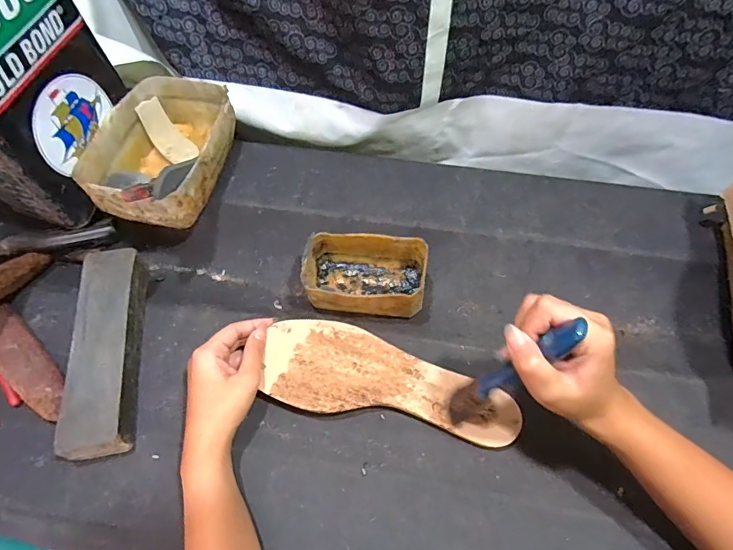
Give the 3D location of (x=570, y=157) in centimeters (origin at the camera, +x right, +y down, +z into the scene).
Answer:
(35.1, -20.1, 75.0)

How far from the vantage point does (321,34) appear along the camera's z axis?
59.8cm

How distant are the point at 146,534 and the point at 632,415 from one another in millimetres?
379

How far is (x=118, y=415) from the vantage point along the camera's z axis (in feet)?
1.200

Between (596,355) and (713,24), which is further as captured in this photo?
(713,24)

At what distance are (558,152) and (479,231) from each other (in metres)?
0.357

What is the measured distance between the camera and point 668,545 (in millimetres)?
341

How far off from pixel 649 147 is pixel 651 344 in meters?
0.403

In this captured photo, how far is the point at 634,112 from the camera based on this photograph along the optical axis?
25.54 inches

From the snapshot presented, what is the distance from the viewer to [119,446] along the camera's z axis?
36.3 cm

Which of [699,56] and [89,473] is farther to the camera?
[699,56]

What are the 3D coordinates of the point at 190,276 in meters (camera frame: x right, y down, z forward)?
(-0.210, 0.002, 0.521)

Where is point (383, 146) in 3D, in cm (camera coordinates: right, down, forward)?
(2.8, -21.7, 73.8)

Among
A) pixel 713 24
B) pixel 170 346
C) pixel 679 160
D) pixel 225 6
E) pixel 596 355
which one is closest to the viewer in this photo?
pixel 596 355

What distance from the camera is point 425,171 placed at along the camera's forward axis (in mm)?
547

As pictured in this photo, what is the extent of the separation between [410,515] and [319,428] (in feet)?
0.342

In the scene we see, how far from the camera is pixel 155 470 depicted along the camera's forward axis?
0.377 meters

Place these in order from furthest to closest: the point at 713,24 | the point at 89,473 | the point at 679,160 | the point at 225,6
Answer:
the point at 679,160 → the point at 225,6 → the point at 713,24 → the point at 89,473

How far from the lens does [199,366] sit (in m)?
0.364

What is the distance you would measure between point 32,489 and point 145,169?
1.149 feet

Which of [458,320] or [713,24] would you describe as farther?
[713,24]

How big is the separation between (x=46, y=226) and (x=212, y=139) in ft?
0.784

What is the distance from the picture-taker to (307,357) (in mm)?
404
